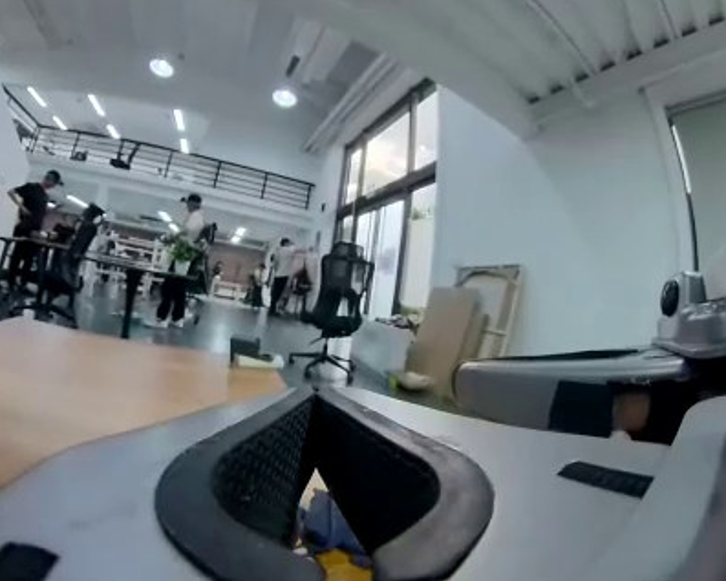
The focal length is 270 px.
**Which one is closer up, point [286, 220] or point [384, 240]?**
point [384, 240]

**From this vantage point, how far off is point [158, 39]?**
2.93 metres

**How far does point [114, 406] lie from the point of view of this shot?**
0.41 metres

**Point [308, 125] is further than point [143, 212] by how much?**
1.23 metres

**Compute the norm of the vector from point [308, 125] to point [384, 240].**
3.88 metres

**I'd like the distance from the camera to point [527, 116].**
2.10 metres

